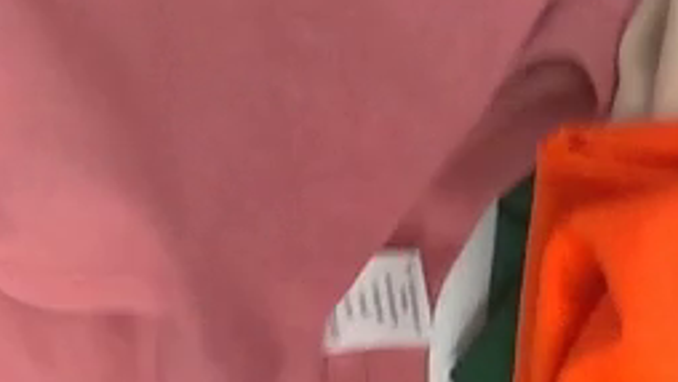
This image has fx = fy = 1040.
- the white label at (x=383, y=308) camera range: 0.29 m.
